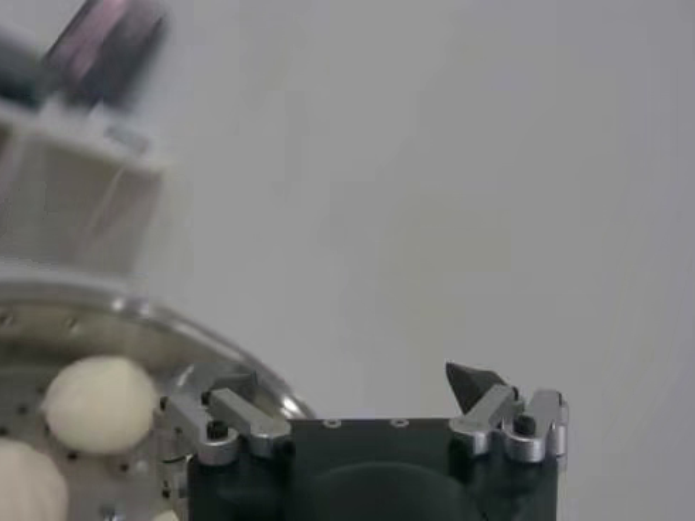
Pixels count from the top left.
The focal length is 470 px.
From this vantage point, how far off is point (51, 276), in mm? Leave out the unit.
744

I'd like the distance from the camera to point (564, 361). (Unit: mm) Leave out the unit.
444

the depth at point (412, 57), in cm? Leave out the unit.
61.4

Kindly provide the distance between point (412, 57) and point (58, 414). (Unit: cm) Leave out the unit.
55.7

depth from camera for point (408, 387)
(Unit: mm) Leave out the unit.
543

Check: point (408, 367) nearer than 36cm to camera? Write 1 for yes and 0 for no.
0

